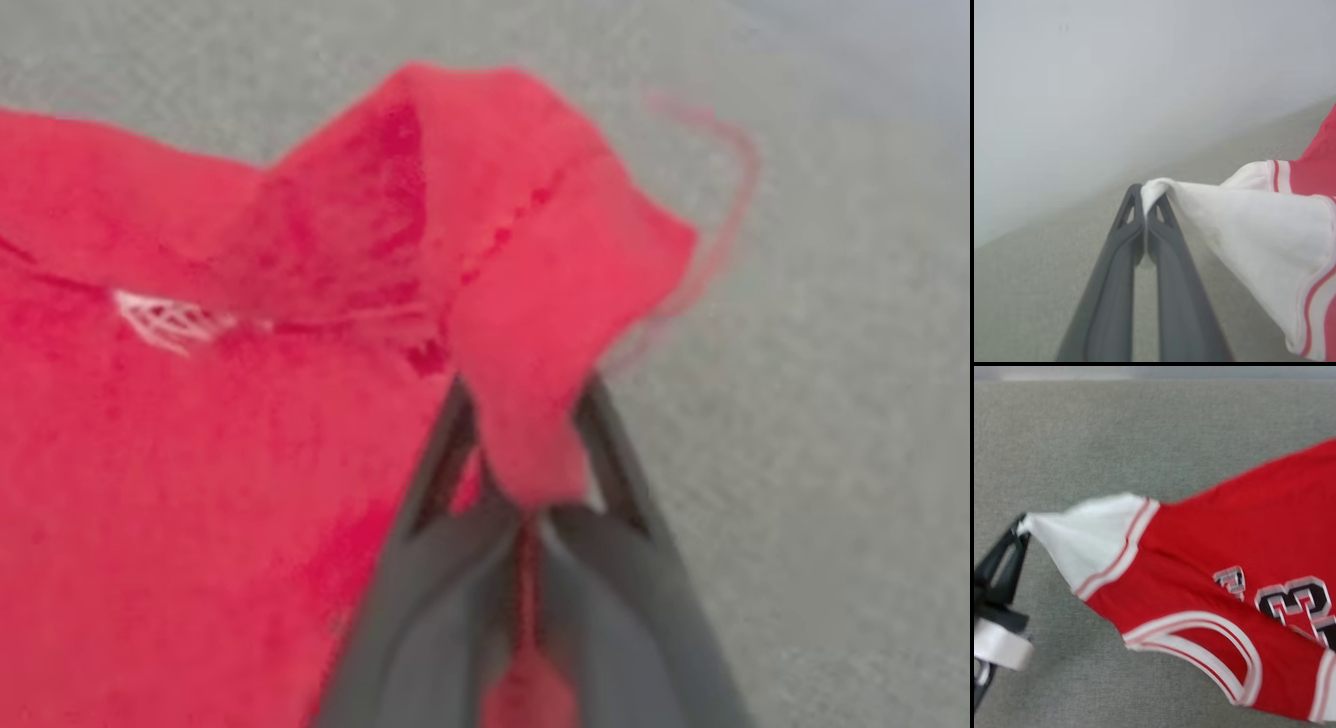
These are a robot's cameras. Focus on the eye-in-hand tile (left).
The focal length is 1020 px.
- depth of the spot at pixel x=921, y=637
Options: 0.52 m | 0.25 m
- 0.25 m
- How far off is the spot at pixel x=915, y=260 from whoever took this picture?
Options: 1.05 m | 0.68 m | 0.28 m | 0.44 m
- 0.28 m
- From this vantage point, how far off is the spot at pixel x=727, y=210?
Options: 0.28 m | 0.45 m
- 0.28 m
